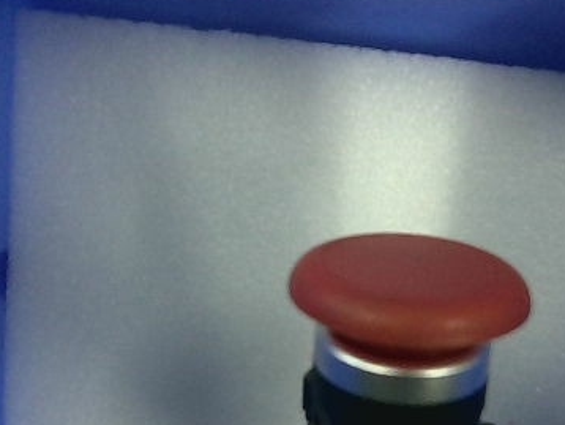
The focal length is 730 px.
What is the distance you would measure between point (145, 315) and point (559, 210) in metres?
0.099

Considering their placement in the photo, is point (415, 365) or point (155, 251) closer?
point (415, 365)

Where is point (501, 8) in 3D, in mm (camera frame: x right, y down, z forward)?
(44, -41, 149)

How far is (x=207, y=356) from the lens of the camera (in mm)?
175

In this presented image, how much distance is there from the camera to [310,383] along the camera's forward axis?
0.460 feet

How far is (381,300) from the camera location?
0.128 meters

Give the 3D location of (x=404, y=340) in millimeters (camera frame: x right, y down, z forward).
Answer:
(21, 22, 124)

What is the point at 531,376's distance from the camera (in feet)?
0.561

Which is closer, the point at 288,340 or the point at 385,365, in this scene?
the point at 385,365

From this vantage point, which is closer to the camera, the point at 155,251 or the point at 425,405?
the point at 425,405

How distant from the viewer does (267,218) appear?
6.72 inches

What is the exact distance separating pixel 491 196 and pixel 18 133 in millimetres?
108

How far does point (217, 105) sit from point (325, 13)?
0.104 feet

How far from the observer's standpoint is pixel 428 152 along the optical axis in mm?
166

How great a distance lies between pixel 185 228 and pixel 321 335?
51 millimetres

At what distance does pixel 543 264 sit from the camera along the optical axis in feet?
0.549

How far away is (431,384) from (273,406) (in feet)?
0.201

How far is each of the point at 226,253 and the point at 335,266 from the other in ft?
0.128

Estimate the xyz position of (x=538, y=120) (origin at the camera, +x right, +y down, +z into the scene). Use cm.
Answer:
(5.8, -2.1, 16.5)

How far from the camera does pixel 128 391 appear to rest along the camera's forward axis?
0.580 feet

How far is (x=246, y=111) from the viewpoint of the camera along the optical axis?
0.552 ft
